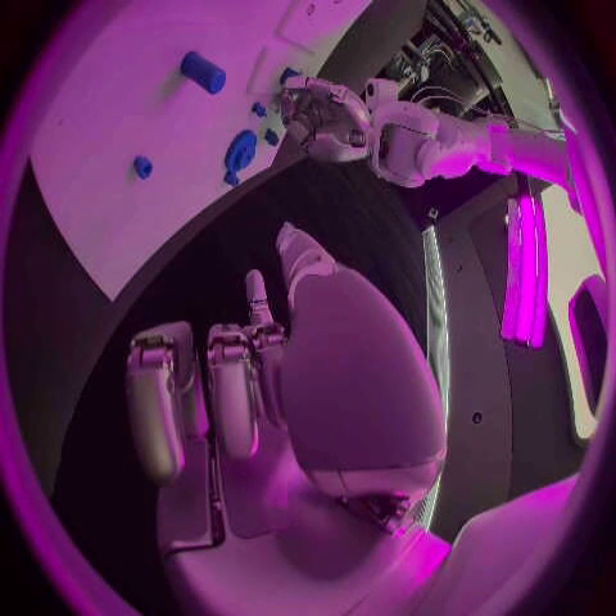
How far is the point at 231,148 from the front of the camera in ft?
0.650

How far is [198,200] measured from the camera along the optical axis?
0.732 ft

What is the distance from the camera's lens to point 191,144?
136 millimetres

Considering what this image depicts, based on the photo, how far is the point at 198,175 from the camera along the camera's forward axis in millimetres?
184

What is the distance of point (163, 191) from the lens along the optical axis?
0.145 m

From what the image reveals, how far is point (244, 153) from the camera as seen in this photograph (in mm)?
216

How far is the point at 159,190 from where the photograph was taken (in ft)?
0.451

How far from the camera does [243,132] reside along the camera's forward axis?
7.66 inches
